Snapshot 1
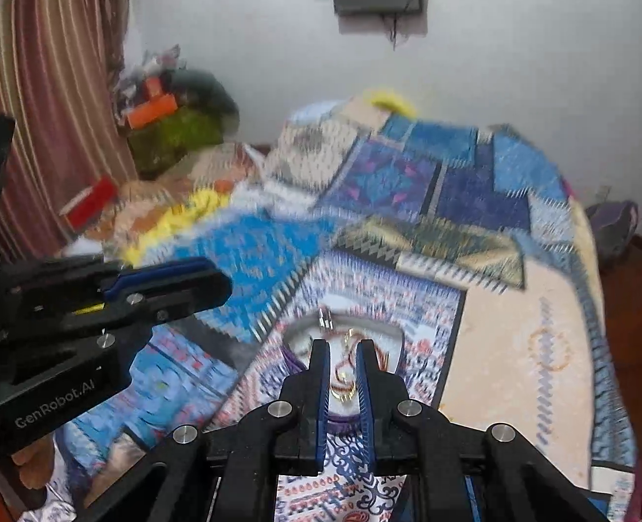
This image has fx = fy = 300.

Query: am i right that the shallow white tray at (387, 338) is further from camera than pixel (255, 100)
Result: No
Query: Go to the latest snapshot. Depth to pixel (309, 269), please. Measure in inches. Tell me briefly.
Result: Roughly 13.7 inches.
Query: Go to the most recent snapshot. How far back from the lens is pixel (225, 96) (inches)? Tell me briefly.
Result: Maybe 60.7 inches.
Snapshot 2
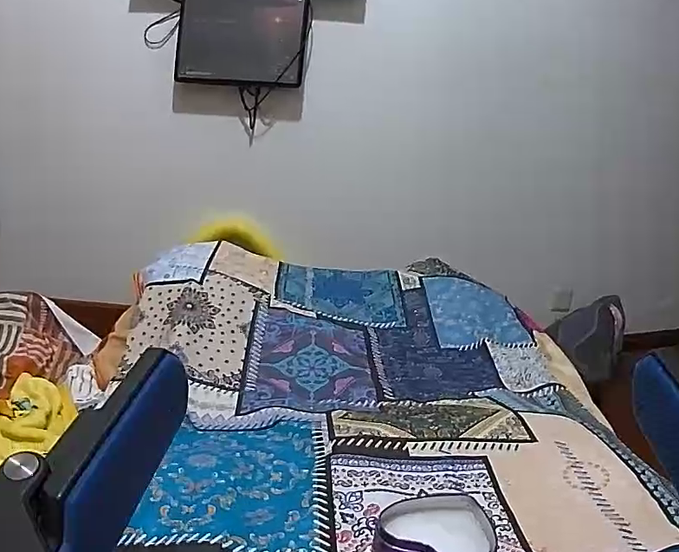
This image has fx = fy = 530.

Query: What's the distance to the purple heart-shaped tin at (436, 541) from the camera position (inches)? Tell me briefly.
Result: Close to 16.1 inches.
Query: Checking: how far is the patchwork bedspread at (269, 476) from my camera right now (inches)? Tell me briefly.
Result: Looks like 20.9 inches.
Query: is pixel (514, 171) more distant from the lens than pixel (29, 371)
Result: Yes
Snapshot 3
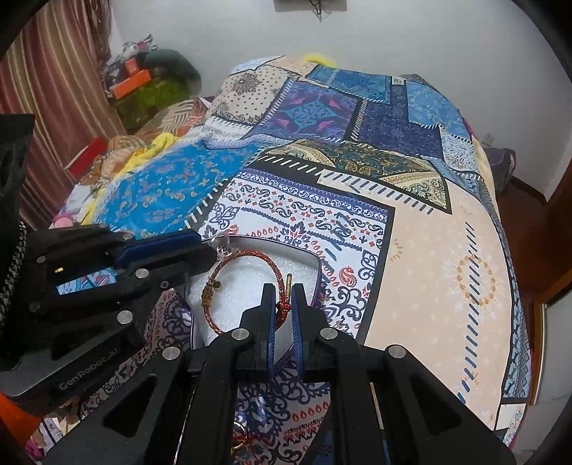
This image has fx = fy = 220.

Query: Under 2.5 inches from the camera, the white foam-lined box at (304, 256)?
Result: No
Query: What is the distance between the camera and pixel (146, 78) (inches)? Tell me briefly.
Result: About 39.4 inches from the camera.
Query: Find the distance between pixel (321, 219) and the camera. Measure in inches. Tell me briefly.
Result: Its depth is about 8.0 inches.
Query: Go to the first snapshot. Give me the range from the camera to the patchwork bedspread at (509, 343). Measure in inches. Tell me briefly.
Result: The camera is 10.0 inches from the patchwork bedspread at (509, 343).
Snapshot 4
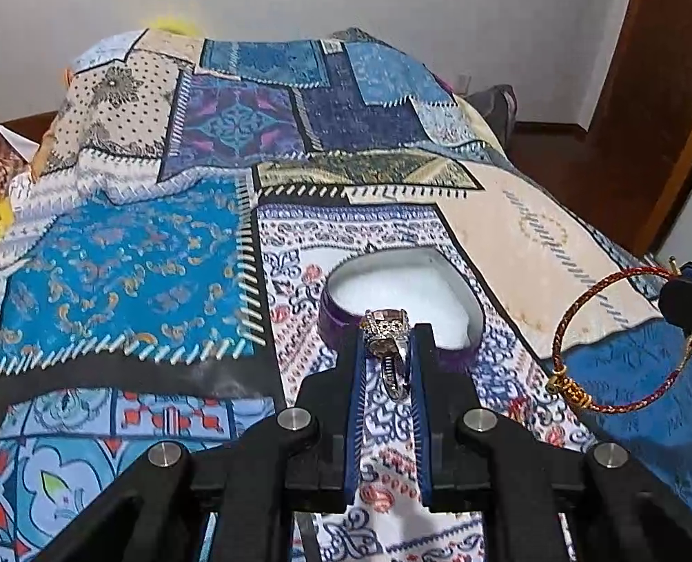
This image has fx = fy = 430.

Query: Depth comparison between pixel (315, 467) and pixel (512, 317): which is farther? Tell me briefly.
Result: Pixel (512, 317), it's more distant.
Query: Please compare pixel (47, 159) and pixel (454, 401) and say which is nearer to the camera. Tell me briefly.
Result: Pixel (454, 401) is the nearer one.
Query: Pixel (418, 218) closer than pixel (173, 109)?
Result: Yes
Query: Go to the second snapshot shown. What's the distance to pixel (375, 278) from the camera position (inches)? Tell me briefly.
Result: Looks like 45.7 inches.
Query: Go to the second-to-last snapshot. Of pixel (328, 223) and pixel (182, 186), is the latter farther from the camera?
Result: Yes
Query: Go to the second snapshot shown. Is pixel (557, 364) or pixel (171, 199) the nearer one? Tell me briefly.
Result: That would be pixel (557, 364).
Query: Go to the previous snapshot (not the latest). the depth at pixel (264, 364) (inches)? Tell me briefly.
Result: Looks like 2.6 inches.
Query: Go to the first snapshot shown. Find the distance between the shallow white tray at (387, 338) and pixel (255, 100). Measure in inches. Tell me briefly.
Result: 68.9 inches or so.
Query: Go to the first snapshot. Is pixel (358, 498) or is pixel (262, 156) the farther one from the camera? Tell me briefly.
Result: My answer is pixel (262, 156).
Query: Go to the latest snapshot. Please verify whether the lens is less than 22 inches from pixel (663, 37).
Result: No
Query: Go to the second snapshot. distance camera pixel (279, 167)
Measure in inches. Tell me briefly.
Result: Looks like 66.5 inches.
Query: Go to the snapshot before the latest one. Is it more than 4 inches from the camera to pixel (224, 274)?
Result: Yes
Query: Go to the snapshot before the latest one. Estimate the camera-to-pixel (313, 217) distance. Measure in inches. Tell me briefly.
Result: Maybe 8.1 inches.
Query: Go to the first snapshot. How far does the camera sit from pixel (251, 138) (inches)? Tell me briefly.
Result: Its depth is about 70.4 inches.
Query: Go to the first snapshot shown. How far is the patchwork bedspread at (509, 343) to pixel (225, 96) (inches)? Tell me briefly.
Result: Around 71.8 inches, point to point.
